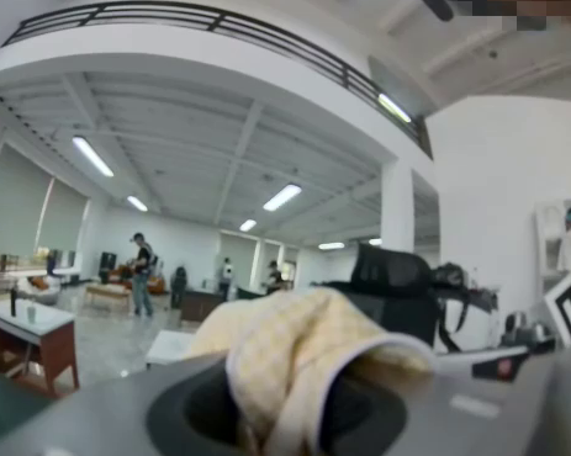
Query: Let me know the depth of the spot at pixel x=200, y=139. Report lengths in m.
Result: Roughly 2.21 m
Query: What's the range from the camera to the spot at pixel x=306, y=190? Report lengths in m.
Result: Roughly 3.33 m
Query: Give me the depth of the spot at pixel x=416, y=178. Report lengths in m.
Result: Roughly 1.97 m
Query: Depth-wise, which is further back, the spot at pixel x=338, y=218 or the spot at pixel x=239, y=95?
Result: The spot at pixel x=338, y=218
